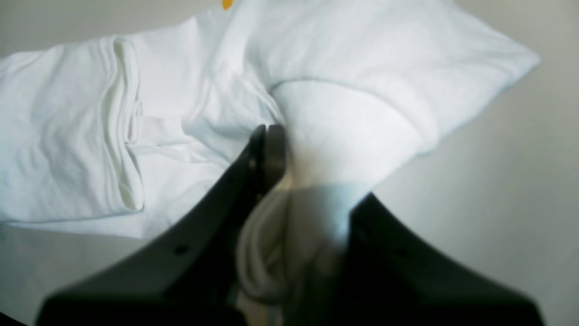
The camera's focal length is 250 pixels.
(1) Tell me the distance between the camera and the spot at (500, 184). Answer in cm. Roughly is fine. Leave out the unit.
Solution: 21
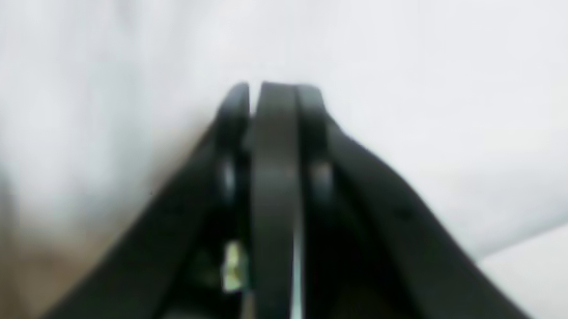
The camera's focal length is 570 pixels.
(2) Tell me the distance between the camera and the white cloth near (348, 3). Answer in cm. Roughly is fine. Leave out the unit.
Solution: 17
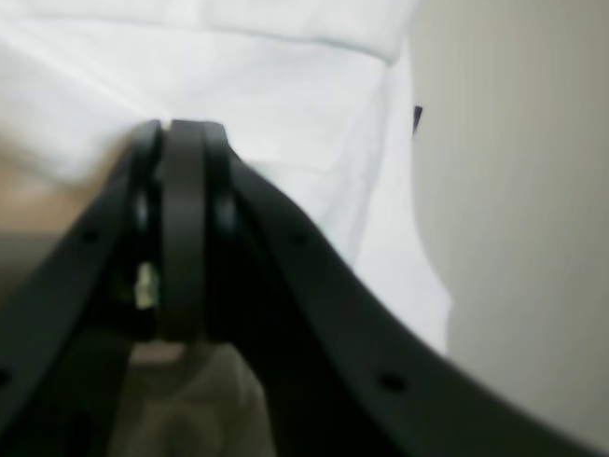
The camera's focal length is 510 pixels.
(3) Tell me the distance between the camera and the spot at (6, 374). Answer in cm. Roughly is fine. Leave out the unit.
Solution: 5
